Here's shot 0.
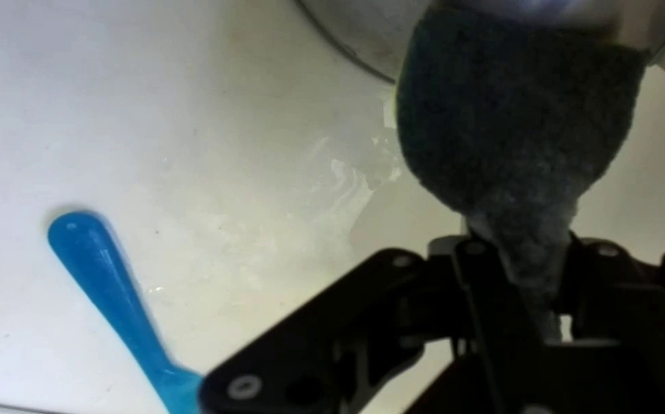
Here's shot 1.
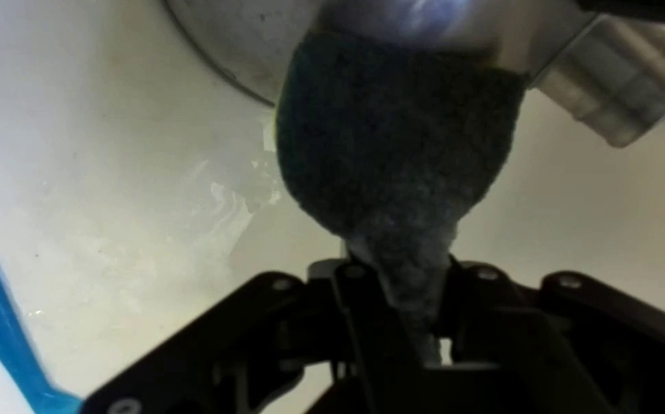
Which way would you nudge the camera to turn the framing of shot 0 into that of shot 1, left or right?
right
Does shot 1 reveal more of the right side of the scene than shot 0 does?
yes
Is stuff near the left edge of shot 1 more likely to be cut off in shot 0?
no
